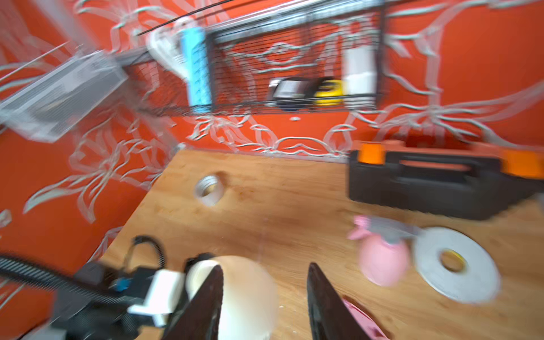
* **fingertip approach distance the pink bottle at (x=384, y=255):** 16.1 cm
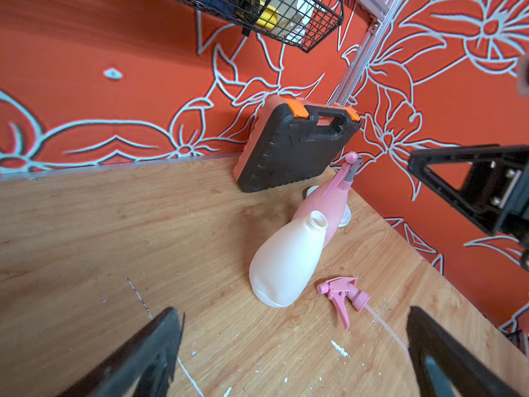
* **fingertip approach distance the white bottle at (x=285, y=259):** 14.6 cm
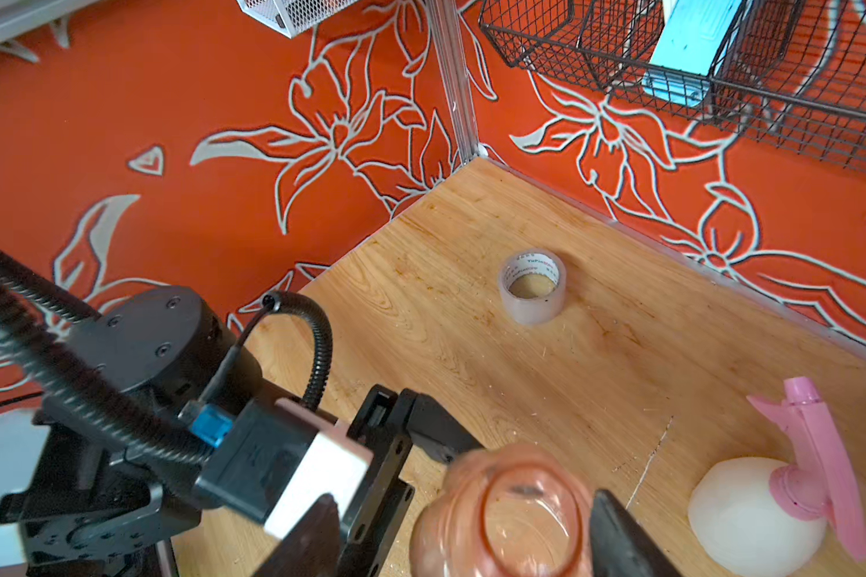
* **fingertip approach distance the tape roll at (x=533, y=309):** 39.6 cm
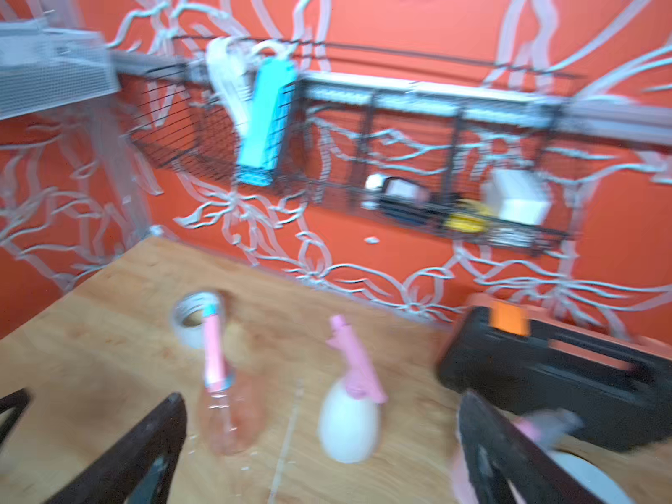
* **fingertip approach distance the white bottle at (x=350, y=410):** 15.6 cm
